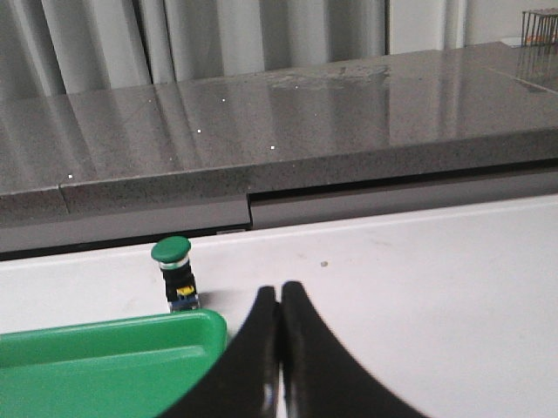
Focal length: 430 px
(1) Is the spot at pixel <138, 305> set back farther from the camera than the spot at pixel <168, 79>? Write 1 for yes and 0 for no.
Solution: 0
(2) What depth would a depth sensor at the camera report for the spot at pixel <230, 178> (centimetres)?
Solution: 53.3 cm
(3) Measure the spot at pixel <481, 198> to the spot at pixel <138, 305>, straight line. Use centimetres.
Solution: 45.1 cm
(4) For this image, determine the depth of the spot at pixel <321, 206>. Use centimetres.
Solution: 57.4 cm
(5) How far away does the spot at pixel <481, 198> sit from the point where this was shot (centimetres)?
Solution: 57.4 cm
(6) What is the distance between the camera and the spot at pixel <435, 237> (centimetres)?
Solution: 51.5 cm
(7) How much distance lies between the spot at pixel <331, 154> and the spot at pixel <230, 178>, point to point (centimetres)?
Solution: 12.8 cm
